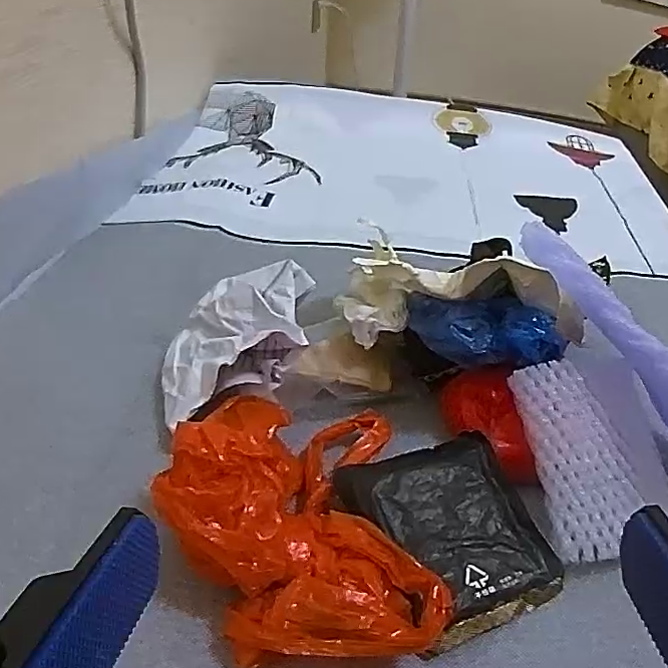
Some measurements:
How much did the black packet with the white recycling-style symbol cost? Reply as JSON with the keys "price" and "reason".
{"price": null, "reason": "I can't tell what it cost from the photo."}
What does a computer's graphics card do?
It processes images and video so they can be shown on a screen.
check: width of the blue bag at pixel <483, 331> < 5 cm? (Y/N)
Y
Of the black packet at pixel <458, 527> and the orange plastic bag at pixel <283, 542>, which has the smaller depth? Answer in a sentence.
Between the black packet at pixel <458, 527> and the orange plastic bag at pixel <283, 542>, the one closer to the camera is the orange plastic bag.
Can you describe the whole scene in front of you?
A loose pile of crumpled bags, paper and packaging lies on a grey fabric surface, between the two blue-padded jaws of a gripper. Behind the pile is a white printed cloth or sheet with pictures of lamps and a deer's antlers, and beyond that is a pale wall.
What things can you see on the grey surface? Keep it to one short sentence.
I can see crumpled orange plastic, a black packet, white foam netting, crumpled white and cream paper, and blue and red plastic.
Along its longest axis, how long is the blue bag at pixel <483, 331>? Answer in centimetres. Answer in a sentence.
Judging from the image, the blue bag at pixel <483, 331> is about 6.9 cm long.
